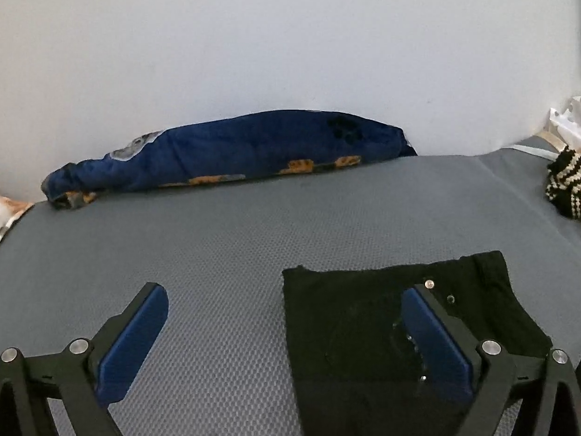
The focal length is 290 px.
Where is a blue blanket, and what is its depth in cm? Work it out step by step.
Pixel: (236, 157)
Opposite edges: (221, 119), (230, 182)
Size in pixels = √((230 - 221)² + (182 - 119)²) = 64 px
Physical size ≈ 12.2 cm
Distance from the camera = focal length × physical size / size in pixels = 290 × 12.2 / 64 = 55.3 cm
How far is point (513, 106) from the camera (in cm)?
62.5
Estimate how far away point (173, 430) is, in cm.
17.8
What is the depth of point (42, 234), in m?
0.435
